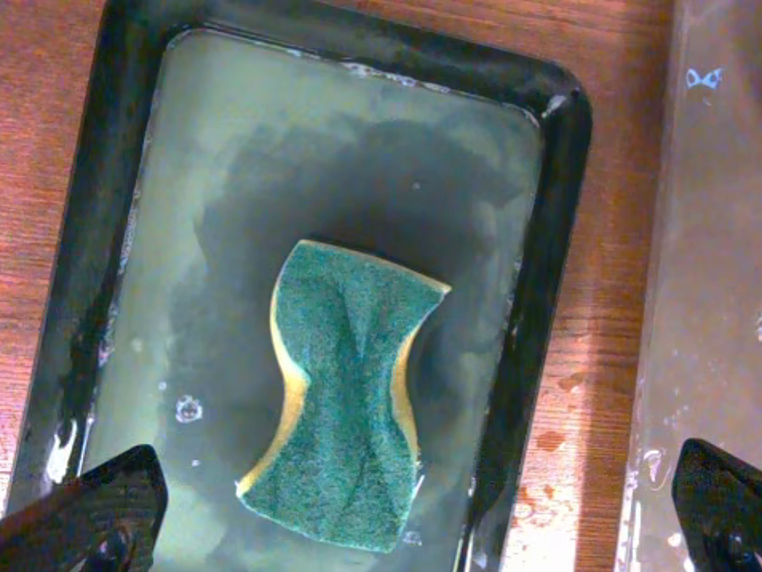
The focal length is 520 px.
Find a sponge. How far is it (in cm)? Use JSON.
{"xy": [328, 484], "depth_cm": 20.6}
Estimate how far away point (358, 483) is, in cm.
20.7
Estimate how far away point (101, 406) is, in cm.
22.1
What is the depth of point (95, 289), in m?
0.21
